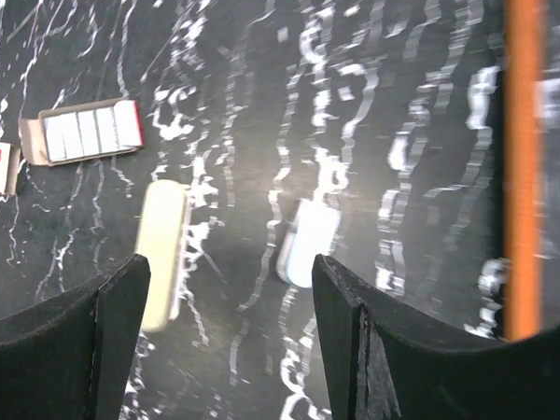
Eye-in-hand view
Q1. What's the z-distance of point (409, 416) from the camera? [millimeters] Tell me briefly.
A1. The camera is separated from point (409, 416) by 65 millimeters.

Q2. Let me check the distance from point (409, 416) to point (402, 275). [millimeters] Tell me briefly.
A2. Taking depth into account, point (409, 416) and point (402, 275) are 279 millimeters apart.

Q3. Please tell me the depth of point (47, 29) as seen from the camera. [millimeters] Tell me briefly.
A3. Point (47, 29) lies at roughly 307 millimeters from the camera.

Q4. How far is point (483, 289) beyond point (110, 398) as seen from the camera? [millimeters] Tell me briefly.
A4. Taking point (110, 398) as the reference, point (483, 289) is farther away by 234 millimeters.

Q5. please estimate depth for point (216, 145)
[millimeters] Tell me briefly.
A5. Point (216, 145) has a depth from the camera of 319 millimeters.

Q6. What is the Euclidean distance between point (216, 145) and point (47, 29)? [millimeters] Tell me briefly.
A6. From point (216, 145) to point (47, 29) it is 162 millimeters.

